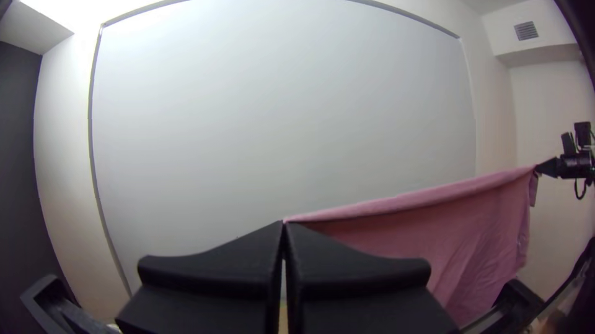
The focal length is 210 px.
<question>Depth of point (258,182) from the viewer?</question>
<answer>67.9 cm</answer>
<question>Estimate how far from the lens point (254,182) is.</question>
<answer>67.8 cm</answer>
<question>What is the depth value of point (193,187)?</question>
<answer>66.5 cm</answer>
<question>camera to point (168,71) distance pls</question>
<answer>61.0 cm</answer>
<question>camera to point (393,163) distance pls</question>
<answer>70.5 cm</answer>
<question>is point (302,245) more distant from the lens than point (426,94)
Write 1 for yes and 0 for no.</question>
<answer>0</answer>
